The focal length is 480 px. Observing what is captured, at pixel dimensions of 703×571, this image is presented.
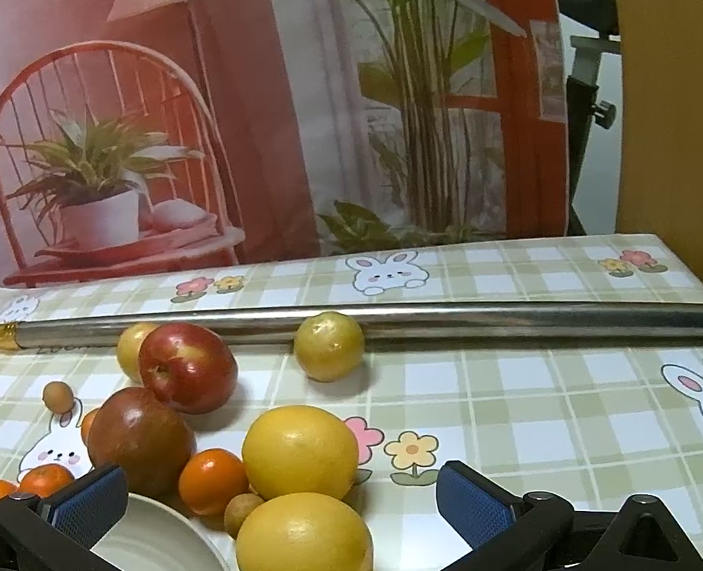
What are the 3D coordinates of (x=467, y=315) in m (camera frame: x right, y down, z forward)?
(0.087, 0.021, 0.353)

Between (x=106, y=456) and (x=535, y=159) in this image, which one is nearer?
(x=106, y=456)

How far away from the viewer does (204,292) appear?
489mm

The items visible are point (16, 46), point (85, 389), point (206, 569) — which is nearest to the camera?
point (206, 569)

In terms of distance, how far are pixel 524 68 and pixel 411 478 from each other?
0.607 meters

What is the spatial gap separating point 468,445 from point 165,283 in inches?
15.55

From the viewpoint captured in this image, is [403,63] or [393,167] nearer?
[403,63]

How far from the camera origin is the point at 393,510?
0.790 ft

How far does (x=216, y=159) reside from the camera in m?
0.678

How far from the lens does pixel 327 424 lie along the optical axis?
23.7 centimetres

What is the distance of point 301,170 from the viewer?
694 mm

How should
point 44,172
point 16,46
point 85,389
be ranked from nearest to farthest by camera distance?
point 85,389
point 16,46
point 44,172

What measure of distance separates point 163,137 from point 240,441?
1.717 ft

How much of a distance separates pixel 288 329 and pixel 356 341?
0.072 m

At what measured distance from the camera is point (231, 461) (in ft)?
0.793

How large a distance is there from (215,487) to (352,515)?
0.272 feet

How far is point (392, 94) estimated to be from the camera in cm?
64.0

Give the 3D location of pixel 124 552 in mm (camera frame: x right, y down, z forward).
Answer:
(-124, 146, 214)

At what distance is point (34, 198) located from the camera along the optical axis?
680 millimetres

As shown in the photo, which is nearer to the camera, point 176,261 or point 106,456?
point 106,456

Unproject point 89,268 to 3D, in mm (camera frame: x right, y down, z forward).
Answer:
(-452, -41, 750)

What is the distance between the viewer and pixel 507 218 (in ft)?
2.391

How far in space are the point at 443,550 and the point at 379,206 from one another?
56.8 cm
